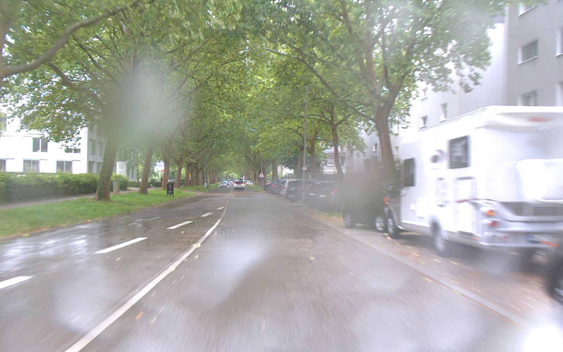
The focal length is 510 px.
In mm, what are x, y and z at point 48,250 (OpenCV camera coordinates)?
(-5589, 1707, 12208)

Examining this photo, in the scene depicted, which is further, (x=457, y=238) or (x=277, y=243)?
(x=277, y=243)

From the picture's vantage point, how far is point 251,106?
49374 millimetres

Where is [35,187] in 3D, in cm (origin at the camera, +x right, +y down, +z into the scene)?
(-1600, 71, 3320)

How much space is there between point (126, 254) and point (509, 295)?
762 cm

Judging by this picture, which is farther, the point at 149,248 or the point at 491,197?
the point at 149,248

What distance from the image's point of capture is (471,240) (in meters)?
9.06

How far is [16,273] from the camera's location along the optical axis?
8.98 meters

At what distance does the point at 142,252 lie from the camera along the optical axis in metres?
11.4

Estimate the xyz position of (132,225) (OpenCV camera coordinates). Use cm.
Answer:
(-552, 176, 1887)

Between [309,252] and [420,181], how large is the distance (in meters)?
3.01

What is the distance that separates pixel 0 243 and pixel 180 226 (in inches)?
224

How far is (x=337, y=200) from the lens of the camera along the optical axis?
22732mm

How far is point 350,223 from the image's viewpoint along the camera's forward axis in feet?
57.5

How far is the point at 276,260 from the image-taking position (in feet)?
33.4

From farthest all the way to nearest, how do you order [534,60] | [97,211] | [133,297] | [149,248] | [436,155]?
[534,60], [97,211], [149,248], [436,155], [133,297]

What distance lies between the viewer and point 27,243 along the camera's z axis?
15955 mm

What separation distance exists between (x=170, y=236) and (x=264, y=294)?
8544 mm

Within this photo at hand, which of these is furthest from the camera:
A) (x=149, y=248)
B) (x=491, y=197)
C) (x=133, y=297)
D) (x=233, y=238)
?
(x=233, y=238)

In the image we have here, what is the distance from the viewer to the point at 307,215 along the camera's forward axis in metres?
24.4

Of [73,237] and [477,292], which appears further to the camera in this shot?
[73,237]

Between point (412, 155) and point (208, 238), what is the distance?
5913 mm

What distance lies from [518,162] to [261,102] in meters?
37.3
